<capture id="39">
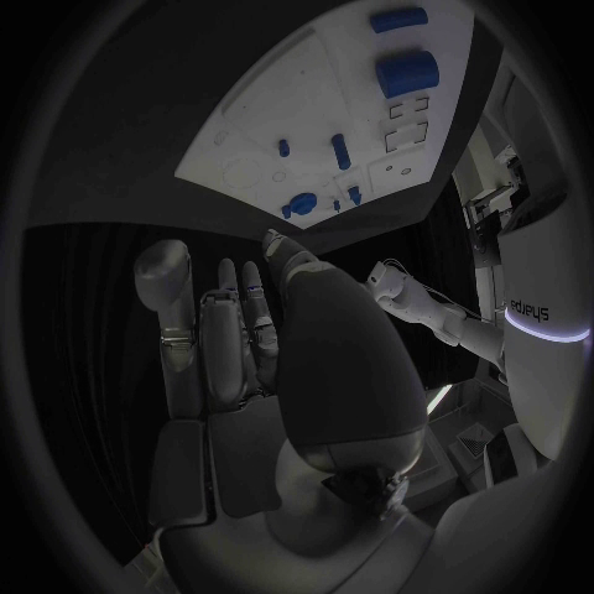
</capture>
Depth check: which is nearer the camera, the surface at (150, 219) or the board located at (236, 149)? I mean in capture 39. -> the board located at (236, 149)
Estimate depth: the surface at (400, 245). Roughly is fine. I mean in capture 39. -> 103 centimetres
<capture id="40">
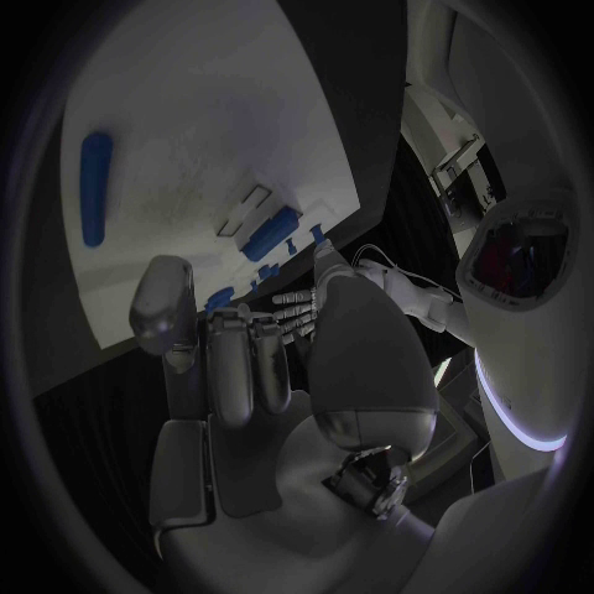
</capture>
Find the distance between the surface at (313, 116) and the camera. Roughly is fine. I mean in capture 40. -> 9 centimetres
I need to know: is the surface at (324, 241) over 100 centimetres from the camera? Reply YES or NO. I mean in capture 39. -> NO
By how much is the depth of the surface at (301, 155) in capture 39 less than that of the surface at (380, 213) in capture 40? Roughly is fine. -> 29 centimetres
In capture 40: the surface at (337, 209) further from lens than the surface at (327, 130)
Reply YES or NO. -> YES
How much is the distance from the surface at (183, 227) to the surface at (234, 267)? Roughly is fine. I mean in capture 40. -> 14 centimetres
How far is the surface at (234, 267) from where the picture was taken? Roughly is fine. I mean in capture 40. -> 26 centimetres
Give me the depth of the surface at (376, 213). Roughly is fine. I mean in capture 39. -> 48 centimetres
